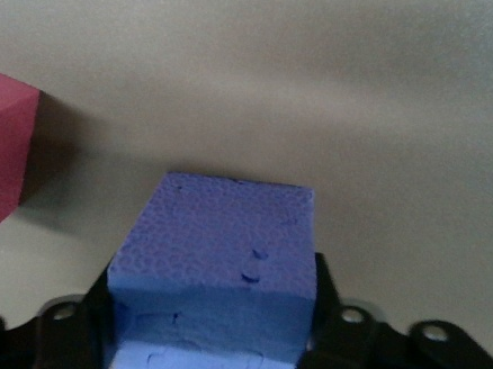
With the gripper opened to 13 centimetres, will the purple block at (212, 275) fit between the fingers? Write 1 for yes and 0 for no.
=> 1
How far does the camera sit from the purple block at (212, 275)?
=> Roughly 0.117 metres.
